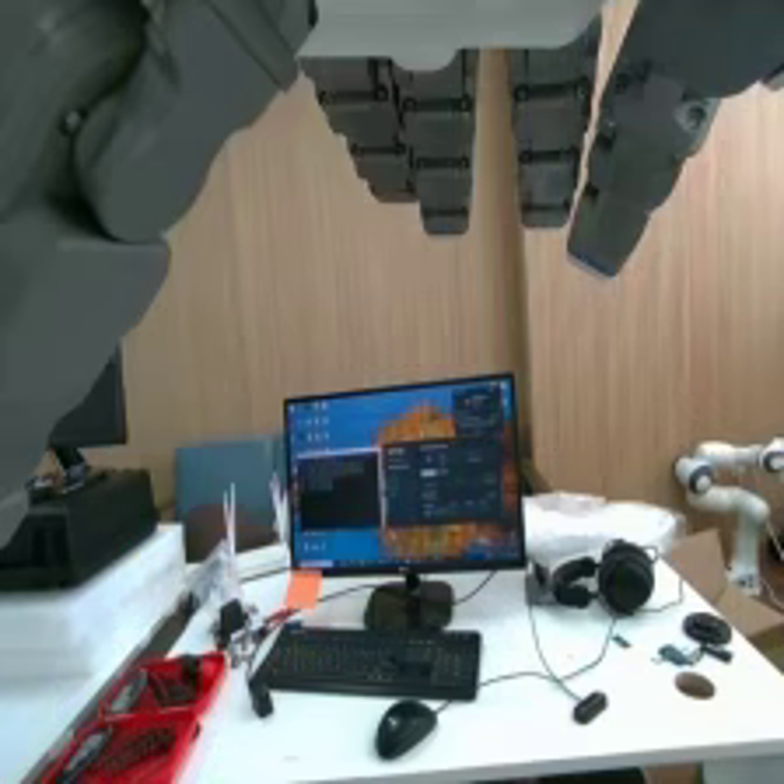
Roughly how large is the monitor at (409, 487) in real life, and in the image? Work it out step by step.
Physical size: about 52.9 cm
Endpoints: (292, 494), (519, 481)
Size in the image = sqrt((519 - 292)^2 + (494 - 481)^2) = 227 px
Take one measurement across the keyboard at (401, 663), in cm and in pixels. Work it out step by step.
Physical size: about 43.0 cm
Endpoints: (267, 660), (477, 666)
Size in the image = sqrt((477 - 267)^2 + (666 - 660)^2) = 210 px
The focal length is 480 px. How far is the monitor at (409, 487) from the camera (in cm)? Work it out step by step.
Distance = focal length * physical size / size in the image = 480 * 52.9 / 227 = 111.9 cm
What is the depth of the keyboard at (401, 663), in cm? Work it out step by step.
Distance = focal length * physical size / size in the image = 480 * 43.0 / 210 = 98.3 cm
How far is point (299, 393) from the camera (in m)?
2.83
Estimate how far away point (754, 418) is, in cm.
262.6
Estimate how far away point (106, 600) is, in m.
1.09
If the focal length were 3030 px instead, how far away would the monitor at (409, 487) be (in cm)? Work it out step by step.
Distance = focal length * physical size / size in the image = 3030 * 52.9 / 227 = 706.1 cm
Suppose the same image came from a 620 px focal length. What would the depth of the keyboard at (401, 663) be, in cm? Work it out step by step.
Distance = focal length * physical size / size in the image = 620 * 43.0 / 210 = 127.0 cm
